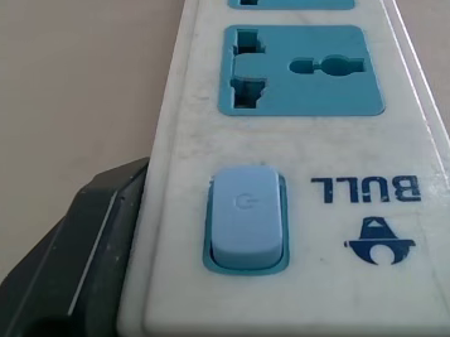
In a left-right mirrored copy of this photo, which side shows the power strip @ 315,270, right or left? left
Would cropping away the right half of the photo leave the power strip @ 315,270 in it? no
